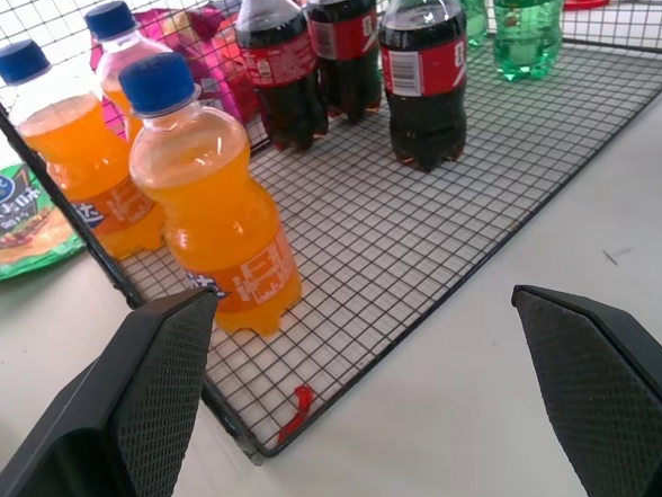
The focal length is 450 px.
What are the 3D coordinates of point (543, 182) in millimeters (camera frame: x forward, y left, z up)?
(324, -154, 48)

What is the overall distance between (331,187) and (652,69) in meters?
0.314

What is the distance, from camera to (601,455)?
73 millimetres

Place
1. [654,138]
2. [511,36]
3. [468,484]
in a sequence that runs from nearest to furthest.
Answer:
[468,484], [654,138], [511,36]

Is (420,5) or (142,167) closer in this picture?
(142,167)

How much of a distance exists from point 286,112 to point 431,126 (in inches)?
5.16

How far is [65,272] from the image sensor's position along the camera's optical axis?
1.183ft

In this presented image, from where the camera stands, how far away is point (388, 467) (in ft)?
0.658

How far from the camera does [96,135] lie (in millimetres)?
300

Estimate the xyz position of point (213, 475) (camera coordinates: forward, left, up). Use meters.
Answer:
(0.215, 0.058, -0.112)

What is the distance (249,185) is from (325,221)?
12.4 cm

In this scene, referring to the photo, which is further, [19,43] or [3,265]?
[3,265]

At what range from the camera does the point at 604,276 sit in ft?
0.827

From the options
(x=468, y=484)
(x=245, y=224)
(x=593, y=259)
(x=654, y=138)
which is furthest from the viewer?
(x=654, y=138)

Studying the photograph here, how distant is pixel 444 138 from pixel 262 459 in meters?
0.257

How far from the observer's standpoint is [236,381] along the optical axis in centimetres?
25.4

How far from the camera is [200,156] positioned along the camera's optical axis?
201 mm

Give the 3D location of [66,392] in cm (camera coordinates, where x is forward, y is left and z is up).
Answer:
(6.4, 3.9, -2.1)

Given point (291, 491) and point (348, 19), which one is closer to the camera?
point (291, 491)

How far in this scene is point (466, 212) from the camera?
0.317 meters

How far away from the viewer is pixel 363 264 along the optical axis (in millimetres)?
302

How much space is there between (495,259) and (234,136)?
0.572 feet

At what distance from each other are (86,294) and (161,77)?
0.220 m
